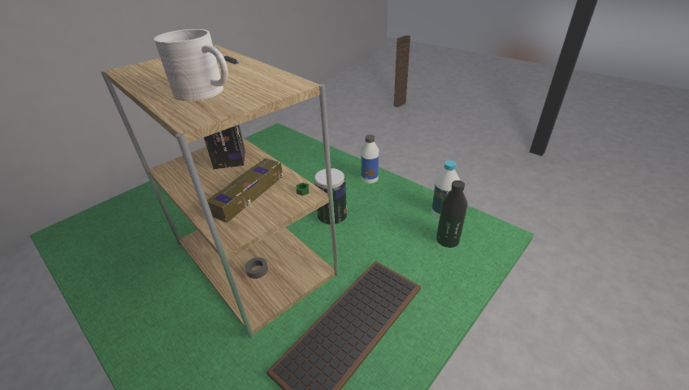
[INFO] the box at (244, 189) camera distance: 69.8 cm
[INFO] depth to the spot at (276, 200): 72.9 cm
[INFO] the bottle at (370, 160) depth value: 113.2 cm
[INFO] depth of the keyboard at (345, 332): 73.8 cm
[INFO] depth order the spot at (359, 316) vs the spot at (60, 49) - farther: the spot at (60, 49)
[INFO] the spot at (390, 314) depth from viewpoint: 76.8 cm
